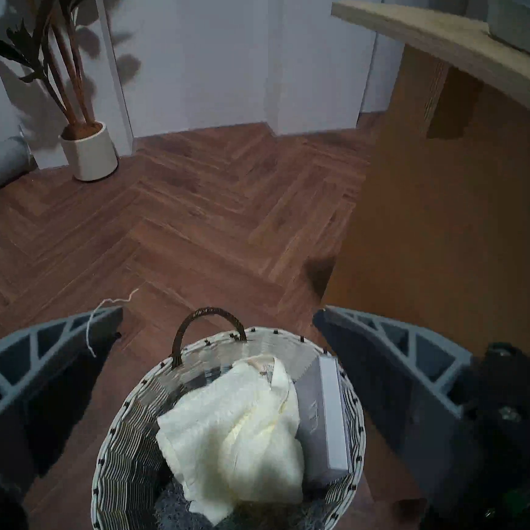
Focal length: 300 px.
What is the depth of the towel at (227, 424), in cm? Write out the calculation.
True span ≈ 17.4 cm
Edge pixels: (216, 379), (248, 500)
Apparent span = √((248 − 216)² + (500 − 379)²) = 125 px
Distance = focal length × true span / apparent span = 300 × 17.4 / 125 = 41.8 cm
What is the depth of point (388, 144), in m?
0.407
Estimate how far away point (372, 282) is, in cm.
49.2
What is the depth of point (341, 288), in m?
0.611
